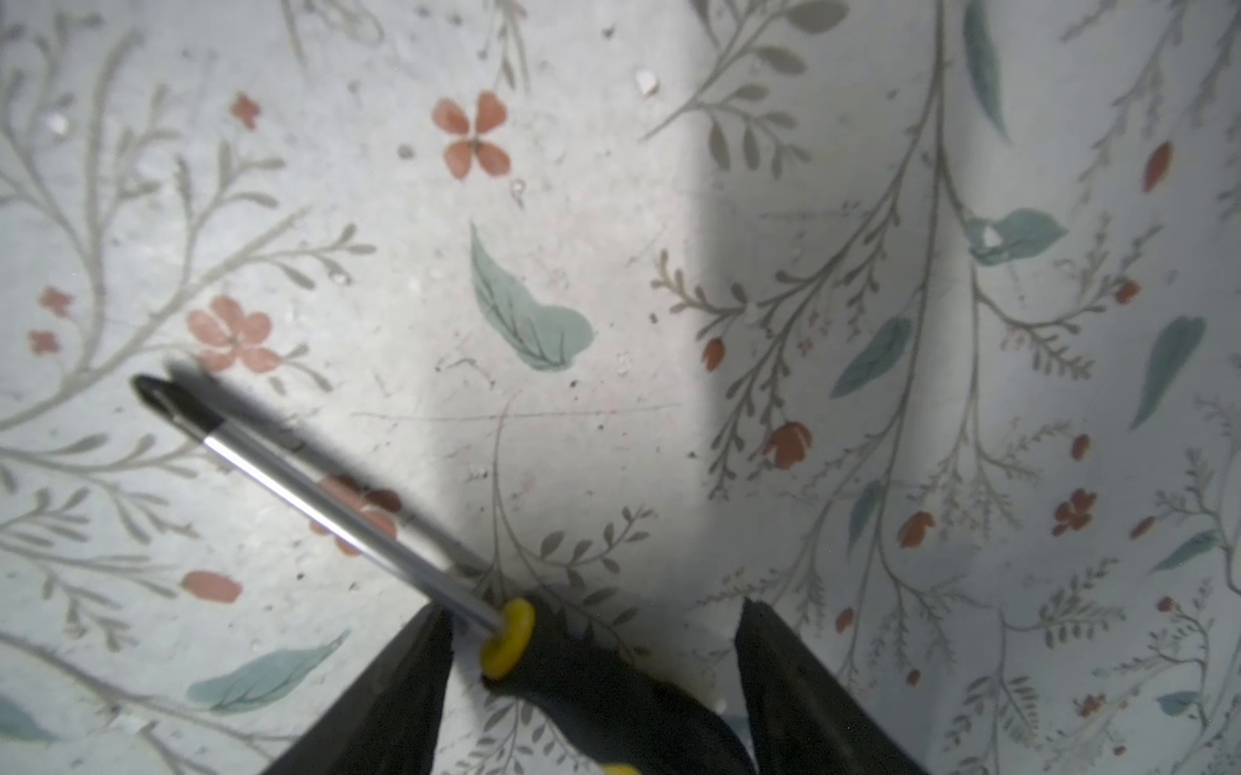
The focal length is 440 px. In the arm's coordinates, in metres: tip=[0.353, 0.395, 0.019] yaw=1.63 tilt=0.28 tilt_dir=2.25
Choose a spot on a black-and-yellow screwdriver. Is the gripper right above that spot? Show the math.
Black-and-yellow screwdriver: pixel (627, 717)
Going straight down, the gripper lands at: (585, 595)
Gap right in the image ≈ 0.005 m
Gap up in the image ≈ -0.016 m
Image right, in the arm's axes = (cos(yaw), sin(yaw)) = (cos(1.63), sin(1.63)) = (-0.059, 0.998)
Image up, in the arm's axes = (-sin(yaw), cos(yaw)) = (-0.998, -0.059)
Move = gap right · image right + gap up · image up = 0.005 · (-0.059, 0.998) + (-0.016) · (-0.998, -0.059) = (0.016, 0.006) m
New position = tip + move = (0.353, 0.395) + (0.016, 0.006) = (0.369, 0.401) m
Distance to move = √(0.016² + 0.006²) = 0.017 m
Lined up (within 0.02 m)? 0.017 < 0.02, so yes
